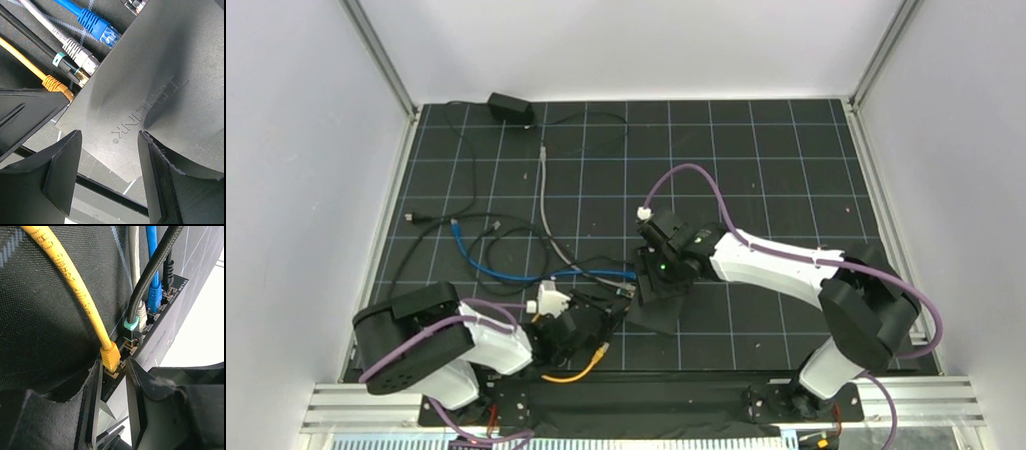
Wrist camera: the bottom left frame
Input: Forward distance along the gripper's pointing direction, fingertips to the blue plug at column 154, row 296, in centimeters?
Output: Close to 4.5 cm.
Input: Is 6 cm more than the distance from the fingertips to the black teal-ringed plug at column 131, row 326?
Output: yes
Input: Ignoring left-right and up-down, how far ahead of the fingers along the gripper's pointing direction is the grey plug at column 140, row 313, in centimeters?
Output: 2.4 cm ahead.
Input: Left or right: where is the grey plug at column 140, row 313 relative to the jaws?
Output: Going by the photo, right.
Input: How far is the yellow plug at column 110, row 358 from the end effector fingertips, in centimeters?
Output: Close to 2.0 cm.
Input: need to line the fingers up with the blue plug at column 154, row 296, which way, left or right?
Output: The blue plug at column 154, row 296? right.
